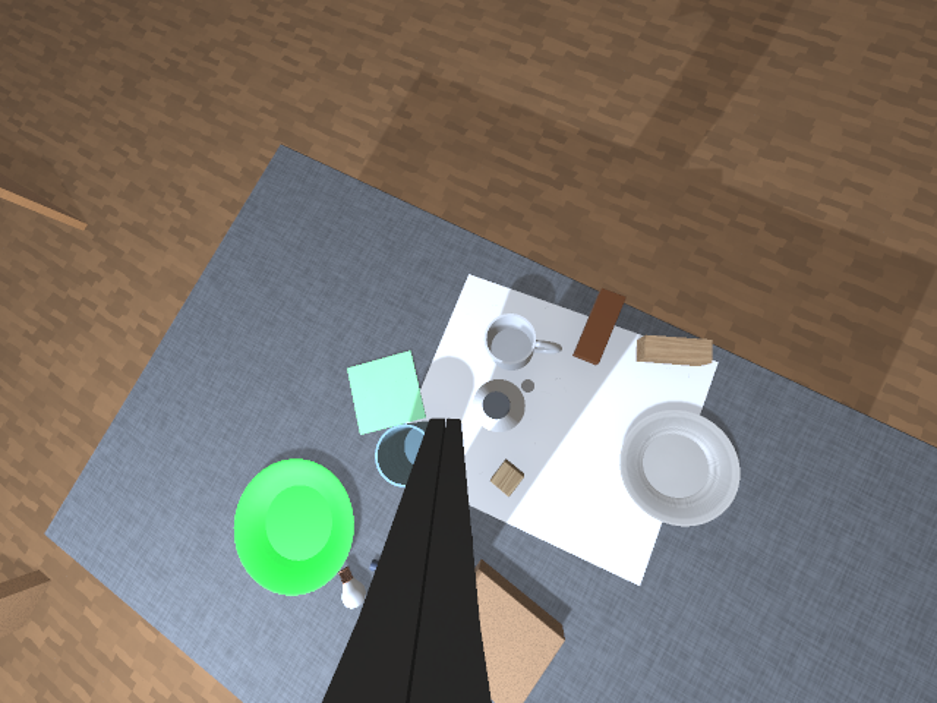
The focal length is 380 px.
Prompt: What about the coin seen at (527, 385), within 100 centimetres of the jaw tips? Format: JSON
Response: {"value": true}

Prompt: Give the along-axis distance from the fingertip plane to the block seen at (507, 478). I need it in cm. Format: JSON
Response: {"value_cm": 23.1}

Prompt: Estimate the distance from the fingertips to the mug seen at (398, 451). I need it in cm. Format: JSON
Response: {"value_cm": 44.4}

Prompt: From where this photo was taken, how far away is the bottle seen at (498, 404) (cm)? Format: JSON
Response: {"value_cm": 40.6}

Prompt: What lateral correction lines the TCP up with the bottle seen at (498, 404) (cm)? Format: JSON Use signs: + is right.
Response: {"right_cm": 3.0}

